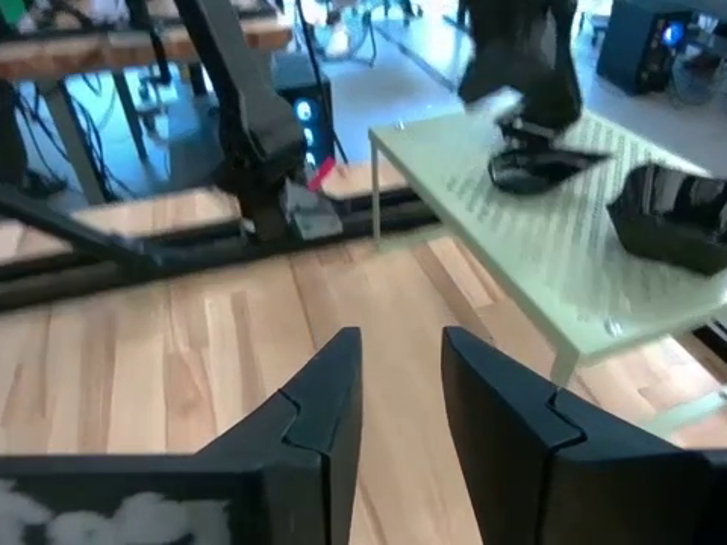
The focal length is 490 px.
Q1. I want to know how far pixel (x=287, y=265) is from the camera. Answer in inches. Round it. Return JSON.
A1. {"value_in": 22}

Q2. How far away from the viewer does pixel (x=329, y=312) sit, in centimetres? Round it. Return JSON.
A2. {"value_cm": 51}

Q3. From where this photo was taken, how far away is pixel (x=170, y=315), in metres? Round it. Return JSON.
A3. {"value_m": 0.51}

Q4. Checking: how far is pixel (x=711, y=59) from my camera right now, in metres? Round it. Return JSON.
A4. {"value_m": 3.31}

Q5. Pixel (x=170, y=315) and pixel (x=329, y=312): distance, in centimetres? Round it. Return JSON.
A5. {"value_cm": 16}

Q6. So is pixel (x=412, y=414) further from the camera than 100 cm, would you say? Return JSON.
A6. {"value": false}

